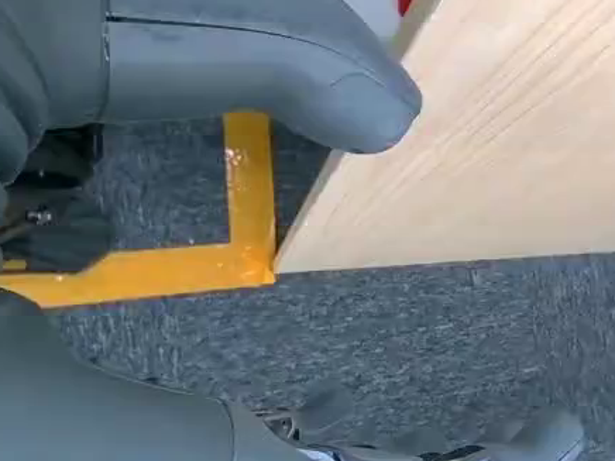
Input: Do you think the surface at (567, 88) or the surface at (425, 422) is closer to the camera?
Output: surface at (567, 88)
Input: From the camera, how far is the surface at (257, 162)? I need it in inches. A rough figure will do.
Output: 34
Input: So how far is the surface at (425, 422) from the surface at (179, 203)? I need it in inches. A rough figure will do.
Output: 17
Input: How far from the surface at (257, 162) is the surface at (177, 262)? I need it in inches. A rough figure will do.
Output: 7
